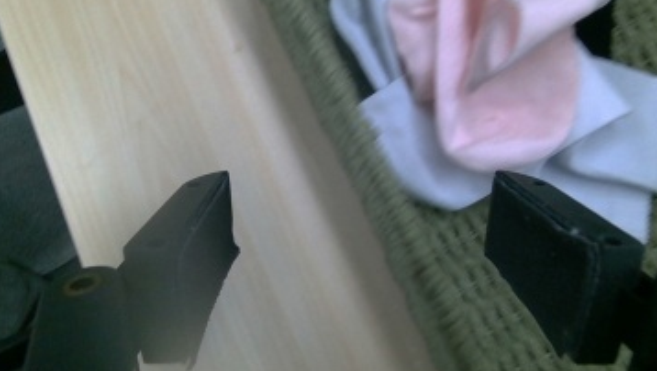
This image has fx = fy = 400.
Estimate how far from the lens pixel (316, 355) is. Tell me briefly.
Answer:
Pixel (316, 355) is at a depth of 241 millimetres.
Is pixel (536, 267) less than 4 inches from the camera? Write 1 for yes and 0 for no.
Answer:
1
